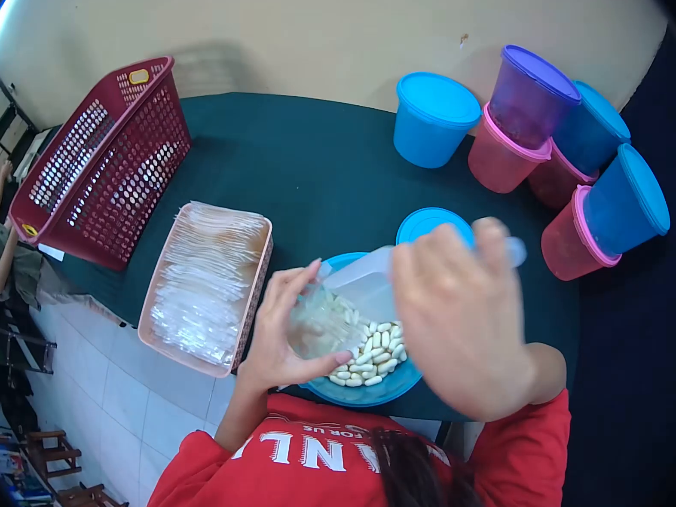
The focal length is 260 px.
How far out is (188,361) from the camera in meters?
0.40

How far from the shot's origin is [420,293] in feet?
0.41

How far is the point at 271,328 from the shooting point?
214 mm

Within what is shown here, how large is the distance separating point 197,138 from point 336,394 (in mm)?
748

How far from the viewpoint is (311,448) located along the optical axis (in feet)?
0.65

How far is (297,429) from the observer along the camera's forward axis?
0.744 feet

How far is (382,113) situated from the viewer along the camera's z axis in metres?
0.74

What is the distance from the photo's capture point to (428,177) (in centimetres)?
76.6

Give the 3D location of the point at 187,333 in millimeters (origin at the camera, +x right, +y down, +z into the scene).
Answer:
(-290, 158, 435)

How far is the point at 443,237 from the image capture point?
0.14 meters

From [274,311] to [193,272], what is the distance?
31.7 cm

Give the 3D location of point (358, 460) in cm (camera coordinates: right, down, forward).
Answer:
(2.1, 19.5, 19.1)

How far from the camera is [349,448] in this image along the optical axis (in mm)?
208

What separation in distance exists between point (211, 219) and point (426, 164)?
54.0 cm

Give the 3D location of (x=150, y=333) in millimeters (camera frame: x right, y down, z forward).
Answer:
(-388, 172, 431)
